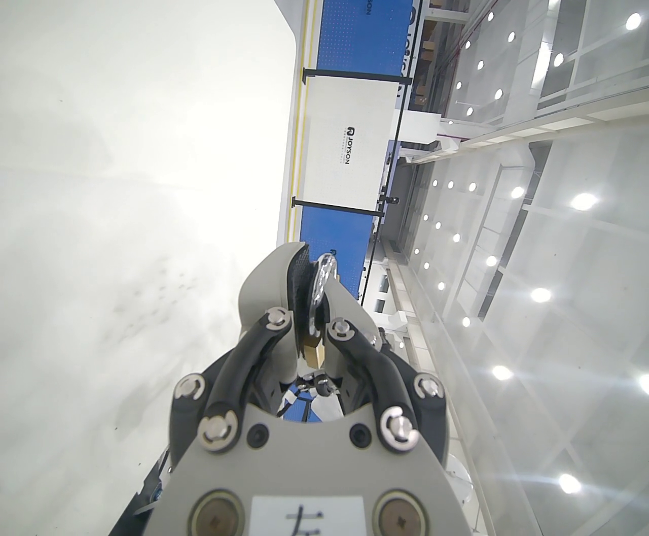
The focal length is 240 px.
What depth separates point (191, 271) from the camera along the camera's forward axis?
288 mm

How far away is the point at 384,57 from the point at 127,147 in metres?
2.999

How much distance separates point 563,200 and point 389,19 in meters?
3.979

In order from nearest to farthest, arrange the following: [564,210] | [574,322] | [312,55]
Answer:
[312,55]
[574,322]
[564,210]

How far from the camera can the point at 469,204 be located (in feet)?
19.117

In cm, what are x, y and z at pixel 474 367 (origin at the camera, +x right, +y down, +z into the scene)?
(329.0, 207.9, 491.2)

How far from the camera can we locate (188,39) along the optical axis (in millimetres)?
202

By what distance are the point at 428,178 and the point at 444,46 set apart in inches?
127.99

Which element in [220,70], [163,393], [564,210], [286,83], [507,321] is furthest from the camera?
[507,321]

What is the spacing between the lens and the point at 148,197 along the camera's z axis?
20.5 cm

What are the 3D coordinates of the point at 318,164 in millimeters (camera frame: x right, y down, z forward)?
(24, -1214, 2847)

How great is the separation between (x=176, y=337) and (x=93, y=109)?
23.5 centimetres

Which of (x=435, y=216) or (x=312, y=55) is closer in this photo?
(x=312, y=55)

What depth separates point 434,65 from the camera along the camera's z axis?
5.823 metres

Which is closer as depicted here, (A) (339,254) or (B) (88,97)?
(B) (88,97)

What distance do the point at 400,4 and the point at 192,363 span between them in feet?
10.683

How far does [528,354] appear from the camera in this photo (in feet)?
13.094

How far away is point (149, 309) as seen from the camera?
234 millimetres

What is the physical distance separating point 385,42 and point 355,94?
20.08 inches

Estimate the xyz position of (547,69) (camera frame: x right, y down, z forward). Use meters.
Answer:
(3.746, -3.213, 3.463)

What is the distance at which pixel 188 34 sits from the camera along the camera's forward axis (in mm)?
200

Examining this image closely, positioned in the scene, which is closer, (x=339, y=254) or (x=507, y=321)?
(x=339, y=254)

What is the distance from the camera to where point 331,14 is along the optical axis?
7.324 ft
